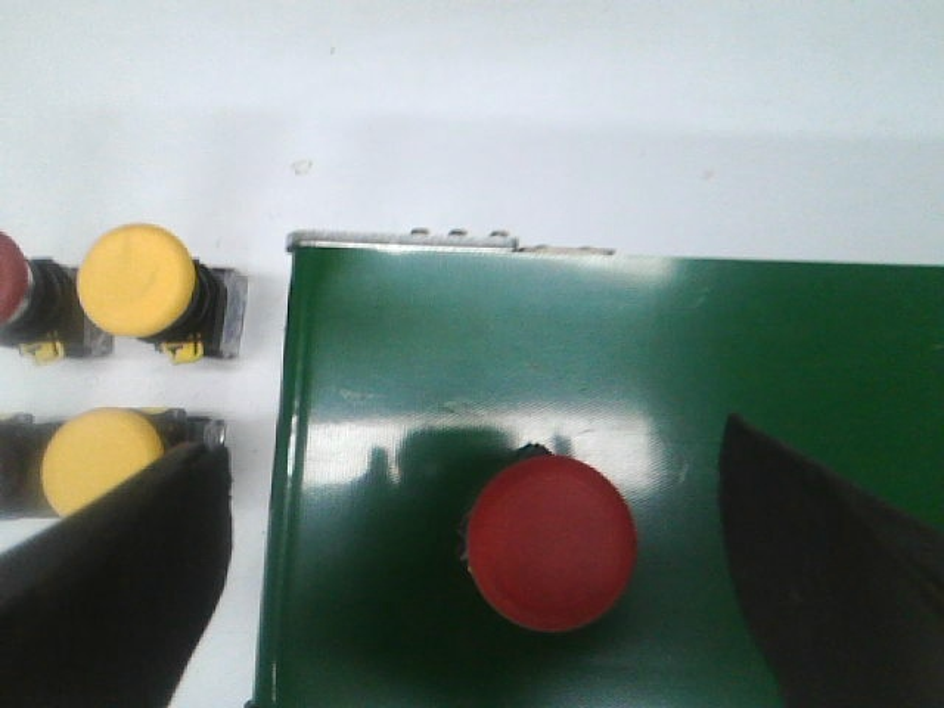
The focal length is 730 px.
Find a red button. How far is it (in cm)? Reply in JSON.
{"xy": [549, 542], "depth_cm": 14.8}
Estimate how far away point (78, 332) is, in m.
0.288
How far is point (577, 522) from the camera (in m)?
0.149
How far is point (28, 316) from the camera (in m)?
0.263
